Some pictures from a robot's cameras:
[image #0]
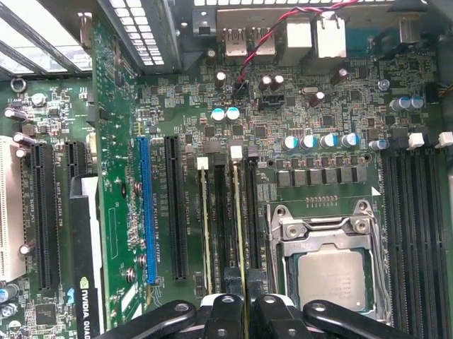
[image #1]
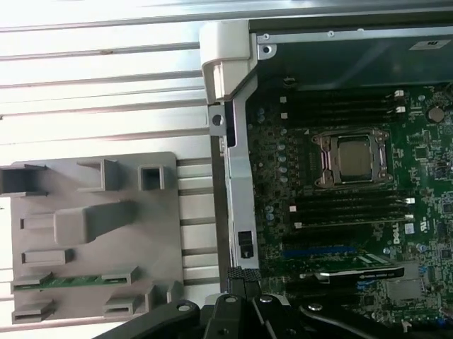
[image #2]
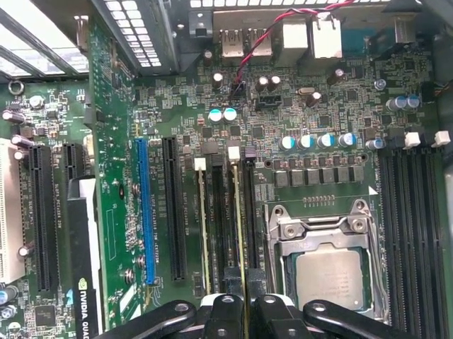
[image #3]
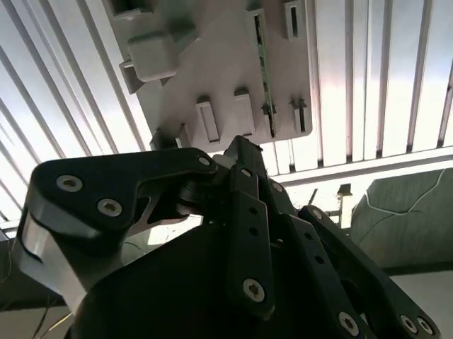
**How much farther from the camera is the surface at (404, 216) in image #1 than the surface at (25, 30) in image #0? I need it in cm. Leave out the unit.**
22.6

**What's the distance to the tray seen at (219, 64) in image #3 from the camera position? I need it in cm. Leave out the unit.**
32.0

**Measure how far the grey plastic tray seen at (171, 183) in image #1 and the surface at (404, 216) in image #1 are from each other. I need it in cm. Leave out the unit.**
30.1

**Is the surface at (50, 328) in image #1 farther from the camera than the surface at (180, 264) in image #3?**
yes

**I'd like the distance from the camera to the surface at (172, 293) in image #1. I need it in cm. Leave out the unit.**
33.2

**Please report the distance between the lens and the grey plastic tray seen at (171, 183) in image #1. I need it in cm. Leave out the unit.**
36.7

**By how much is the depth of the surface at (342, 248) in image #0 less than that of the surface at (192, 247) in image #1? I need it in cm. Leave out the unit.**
18.8

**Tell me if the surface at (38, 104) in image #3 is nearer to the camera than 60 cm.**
yes

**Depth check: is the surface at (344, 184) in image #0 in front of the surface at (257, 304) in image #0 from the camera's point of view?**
no

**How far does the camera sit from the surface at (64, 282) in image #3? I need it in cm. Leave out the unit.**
7.0

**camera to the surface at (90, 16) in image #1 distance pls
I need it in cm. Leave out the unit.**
37.7

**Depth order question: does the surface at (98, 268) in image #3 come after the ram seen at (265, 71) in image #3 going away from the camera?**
no

